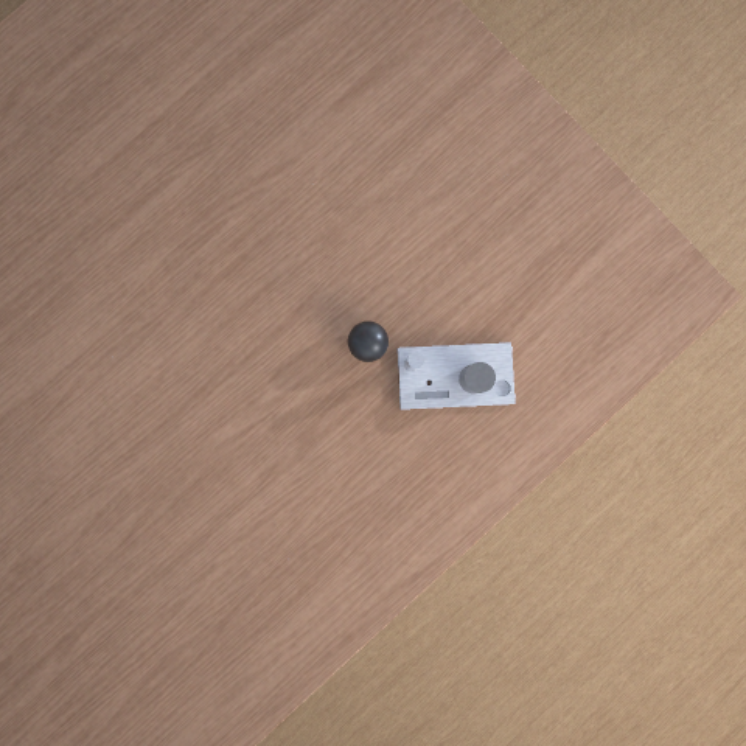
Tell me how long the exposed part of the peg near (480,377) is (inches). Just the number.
1.7
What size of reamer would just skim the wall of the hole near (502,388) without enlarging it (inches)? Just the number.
0.9
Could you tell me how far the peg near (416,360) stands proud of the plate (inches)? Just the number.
2.7
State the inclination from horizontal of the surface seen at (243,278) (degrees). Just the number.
0
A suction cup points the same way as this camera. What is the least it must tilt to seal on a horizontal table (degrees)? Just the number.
4
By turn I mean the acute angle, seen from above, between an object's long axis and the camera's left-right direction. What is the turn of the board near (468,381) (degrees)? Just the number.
3
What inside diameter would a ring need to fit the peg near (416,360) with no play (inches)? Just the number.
0.8
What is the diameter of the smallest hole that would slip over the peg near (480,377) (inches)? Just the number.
1.6
